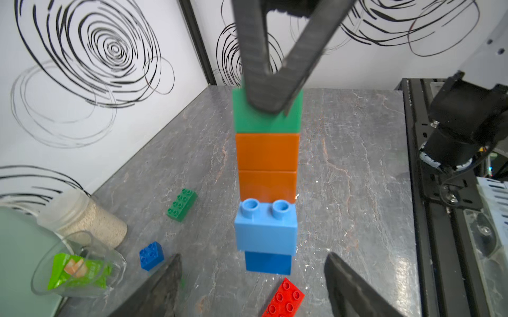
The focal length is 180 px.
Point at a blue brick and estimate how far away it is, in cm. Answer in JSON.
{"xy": [265, 222], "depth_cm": 8.8}
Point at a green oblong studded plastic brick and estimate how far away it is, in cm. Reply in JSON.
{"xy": [182, 204], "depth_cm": 37.9}
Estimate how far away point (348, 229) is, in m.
0.297
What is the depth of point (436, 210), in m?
0.287
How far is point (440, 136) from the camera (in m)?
0.298
